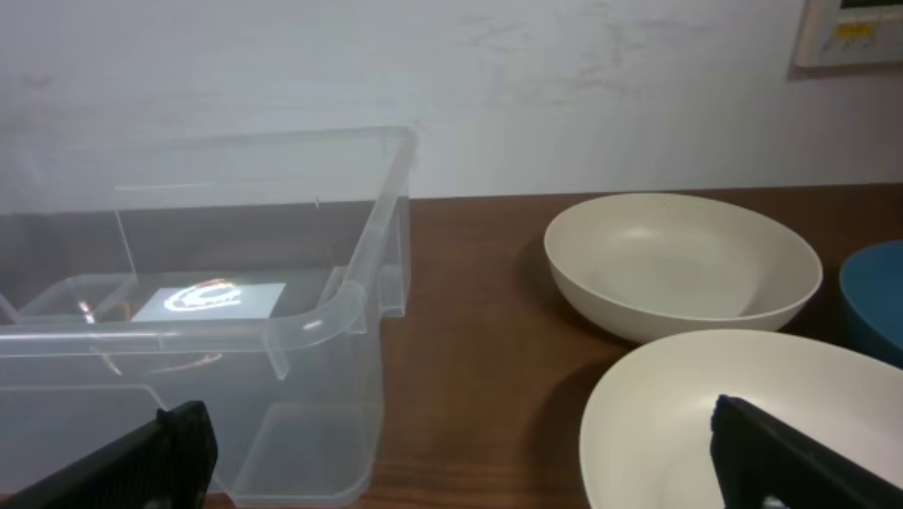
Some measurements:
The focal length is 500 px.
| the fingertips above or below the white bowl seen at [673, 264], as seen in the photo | Below |
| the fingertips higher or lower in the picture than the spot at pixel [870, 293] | Lower |
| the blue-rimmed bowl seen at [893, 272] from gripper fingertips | 42.7cm |
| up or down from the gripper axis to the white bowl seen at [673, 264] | Down |
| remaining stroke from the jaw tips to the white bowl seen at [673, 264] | 33.2cm |
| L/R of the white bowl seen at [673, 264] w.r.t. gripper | Right |
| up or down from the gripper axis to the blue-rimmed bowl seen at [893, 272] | Down |
